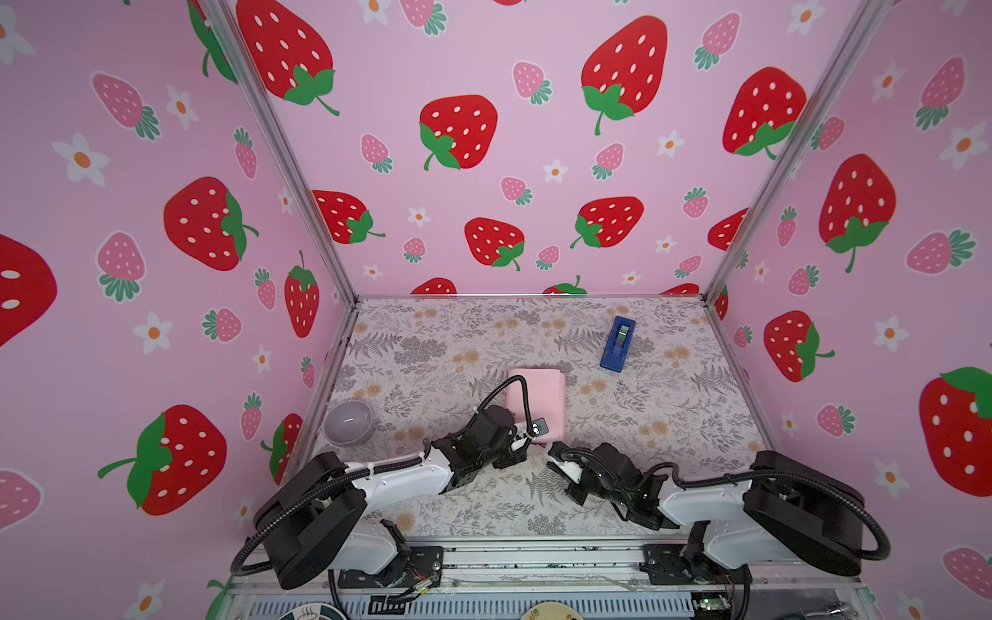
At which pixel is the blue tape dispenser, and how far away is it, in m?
(617, 345), 1.048 m
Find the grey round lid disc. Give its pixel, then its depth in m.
(345, 423), 0.934 m
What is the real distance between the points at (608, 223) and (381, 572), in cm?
97.2
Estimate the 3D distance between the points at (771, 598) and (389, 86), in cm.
129.8
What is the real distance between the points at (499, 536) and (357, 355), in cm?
63.0
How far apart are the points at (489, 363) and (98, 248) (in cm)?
78.2
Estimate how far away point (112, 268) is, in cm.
52.6
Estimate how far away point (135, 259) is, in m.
0.556
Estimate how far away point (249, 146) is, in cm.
80.4
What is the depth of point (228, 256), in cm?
73.6
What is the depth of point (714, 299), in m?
1.261
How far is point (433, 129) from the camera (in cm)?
88.6
